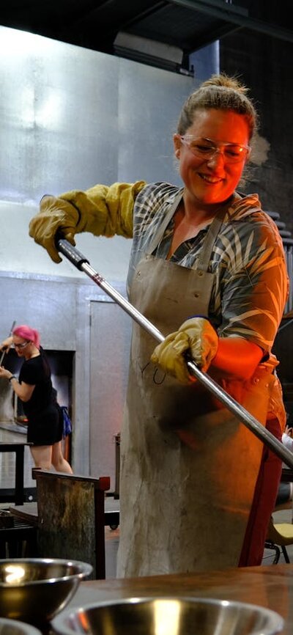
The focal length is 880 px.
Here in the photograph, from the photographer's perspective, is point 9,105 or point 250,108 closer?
point 250,108

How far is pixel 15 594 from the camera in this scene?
896mm

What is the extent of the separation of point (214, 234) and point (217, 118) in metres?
0.34

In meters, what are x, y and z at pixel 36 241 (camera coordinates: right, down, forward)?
(-0.40, -0.28, 3.20)

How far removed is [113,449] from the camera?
9.43 metres

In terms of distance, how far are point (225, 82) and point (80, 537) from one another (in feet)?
5.03

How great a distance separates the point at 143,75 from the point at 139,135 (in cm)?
72

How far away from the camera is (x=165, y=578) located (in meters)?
1.58

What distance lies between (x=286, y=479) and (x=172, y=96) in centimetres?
625

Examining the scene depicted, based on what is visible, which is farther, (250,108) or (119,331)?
(119,331)

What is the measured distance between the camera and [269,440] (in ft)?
6.57

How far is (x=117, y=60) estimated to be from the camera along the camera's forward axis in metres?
9.98

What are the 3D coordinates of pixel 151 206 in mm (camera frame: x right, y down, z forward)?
(16, -363, 2871)

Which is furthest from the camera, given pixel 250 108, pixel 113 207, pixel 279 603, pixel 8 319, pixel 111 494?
pixel 8 319

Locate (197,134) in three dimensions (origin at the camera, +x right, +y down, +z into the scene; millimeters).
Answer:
(148, -532, 2555)

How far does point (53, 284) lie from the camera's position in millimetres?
9312

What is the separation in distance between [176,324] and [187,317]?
5cm

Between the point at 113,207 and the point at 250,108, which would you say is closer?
the point at 250,108

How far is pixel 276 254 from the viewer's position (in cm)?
242

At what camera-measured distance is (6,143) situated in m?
9.24

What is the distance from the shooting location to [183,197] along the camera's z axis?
271cm

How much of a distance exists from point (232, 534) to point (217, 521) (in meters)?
0.05

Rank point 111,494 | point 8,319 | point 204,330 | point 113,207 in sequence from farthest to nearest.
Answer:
1. point 8,319
2. point 111,494
3. point 113,207
4. point 204,330
